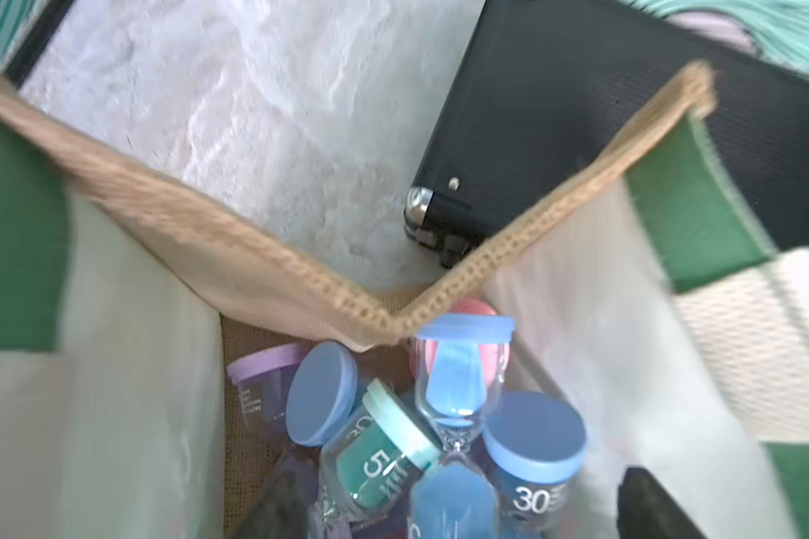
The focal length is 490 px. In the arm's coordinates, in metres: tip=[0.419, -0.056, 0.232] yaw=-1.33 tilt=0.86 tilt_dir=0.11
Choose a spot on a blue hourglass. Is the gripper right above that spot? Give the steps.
Blue hourglass: at (453, 514)
Going straight down, the gripper lands at: (421, 450)
Gap right in the picture ≈ 0.012 m
Gap up in the picture ≈ -0.019 m
Picture right, in the arm's axes = (cos(yaw), sin(yaw)) = (cos(-1.33), sin(-1.33)) = (0.238, -0.971)
Picture up, in the arm's axes = (-sin(yaw), cos(yaw)) = (0.971, 0.238)
Move = gap right * picture right + gap up * picture up = 0.012 * (0.238, -0.971) + (-0.019) * (0.971, 0.238) = (-0.016, -0.016) m
Goal = tip + move = (0.419, -0.056) + (-0.016, -0.016) = (0.403, -0.072) m
Distance to move = sqrt((-0.016)^2 + (-0.016)^2) = 0.023 m
Lined up (within 0.02 m)? 0.023 >= 0.02, so no
